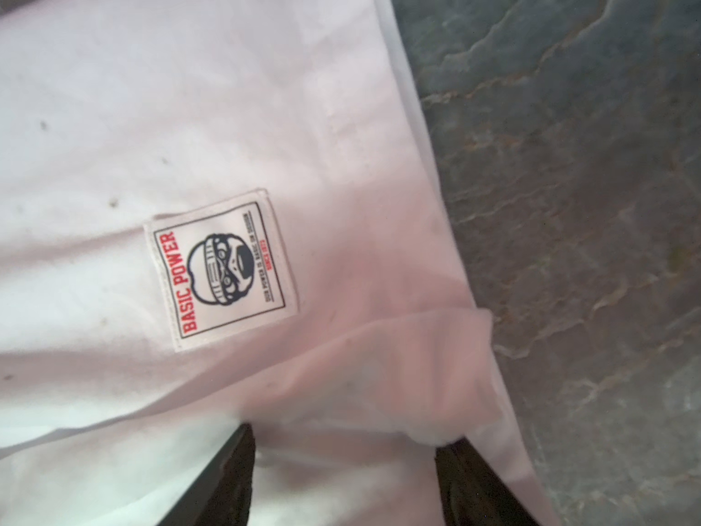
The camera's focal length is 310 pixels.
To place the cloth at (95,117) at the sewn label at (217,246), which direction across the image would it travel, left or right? right
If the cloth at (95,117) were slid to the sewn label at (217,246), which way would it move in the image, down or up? down
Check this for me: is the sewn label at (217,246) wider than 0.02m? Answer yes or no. yes
